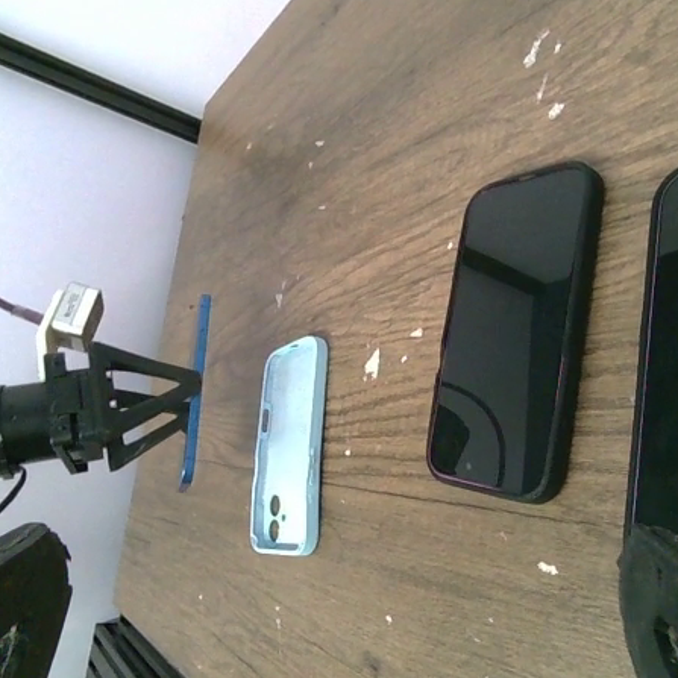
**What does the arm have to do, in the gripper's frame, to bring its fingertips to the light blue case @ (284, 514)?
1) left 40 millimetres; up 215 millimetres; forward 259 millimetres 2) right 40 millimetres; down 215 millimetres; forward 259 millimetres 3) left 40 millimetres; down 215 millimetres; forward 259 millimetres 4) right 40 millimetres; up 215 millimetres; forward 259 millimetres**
3)

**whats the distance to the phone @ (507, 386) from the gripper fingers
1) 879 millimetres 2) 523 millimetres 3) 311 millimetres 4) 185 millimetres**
4)

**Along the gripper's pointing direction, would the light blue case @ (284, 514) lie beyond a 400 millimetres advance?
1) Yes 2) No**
2)

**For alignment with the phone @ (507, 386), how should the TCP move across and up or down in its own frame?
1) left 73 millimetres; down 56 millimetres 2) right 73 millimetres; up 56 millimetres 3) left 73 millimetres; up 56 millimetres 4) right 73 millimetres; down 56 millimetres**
4)

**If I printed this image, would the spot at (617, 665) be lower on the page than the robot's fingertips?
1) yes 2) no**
1)

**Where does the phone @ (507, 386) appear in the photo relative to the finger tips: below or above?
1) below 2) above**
2)

